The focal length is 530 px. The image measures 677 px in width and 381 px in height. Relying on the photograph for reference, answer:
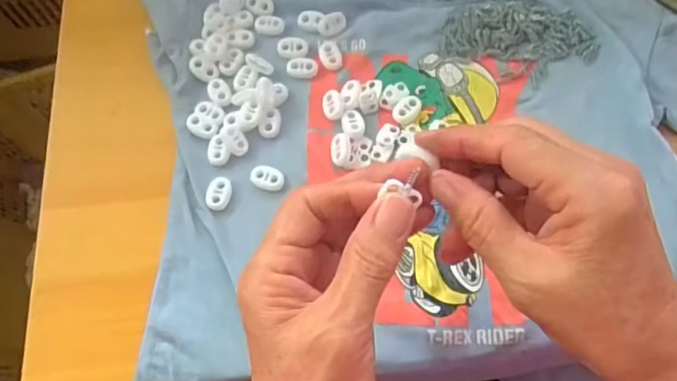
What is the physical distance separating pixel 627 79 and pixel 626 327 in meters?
0.216

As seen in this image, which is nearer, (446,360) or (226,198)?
(446,360)

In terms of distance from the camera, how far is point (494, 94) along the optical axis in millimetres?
365

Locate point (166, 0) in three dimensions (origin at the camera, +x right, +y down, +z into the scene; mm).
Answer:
(-128, -141, 390)

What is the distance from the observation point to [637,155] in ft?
1.104

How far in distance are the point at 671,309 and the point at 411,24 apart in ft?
0.867

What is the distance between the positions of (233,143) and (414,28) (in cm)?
15.8

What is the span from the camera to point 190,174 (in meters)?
0.353

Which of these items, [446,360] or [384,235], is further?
[446,360]

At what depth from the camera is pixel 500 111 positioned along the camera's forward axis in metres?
0.363

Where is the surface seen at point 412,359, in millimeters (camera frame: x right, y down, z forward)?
(43, 98, 306)

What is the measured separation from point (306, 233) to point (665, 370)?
0.151 metres

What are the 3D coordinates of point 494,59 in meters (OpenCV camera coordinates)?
(0.111, -0.093, 0.374)

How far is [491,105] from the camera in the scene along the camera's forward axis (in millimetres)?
362

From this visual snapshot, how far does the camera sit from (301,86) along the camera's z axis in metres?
0.378

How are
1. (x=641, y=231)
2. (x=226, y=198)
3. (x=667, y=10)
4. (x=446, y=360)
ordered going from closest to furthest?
1. (x=641, y=231)
2. (x=446, y=360)
3. (x=226, y=198)
4. (x=667, y=10)

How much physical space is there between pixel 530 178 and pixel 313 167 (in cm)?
16.9

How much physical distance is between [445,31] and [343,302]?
0.253 metres

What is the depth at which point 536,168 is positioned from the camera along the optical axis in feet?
0.697

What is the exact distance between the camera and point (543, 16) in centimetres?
38.3

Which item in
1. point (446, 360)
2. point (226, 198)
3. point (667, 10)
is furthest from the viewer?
point (667, 10)

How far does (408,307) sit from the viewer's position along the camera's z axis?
0.316 meters
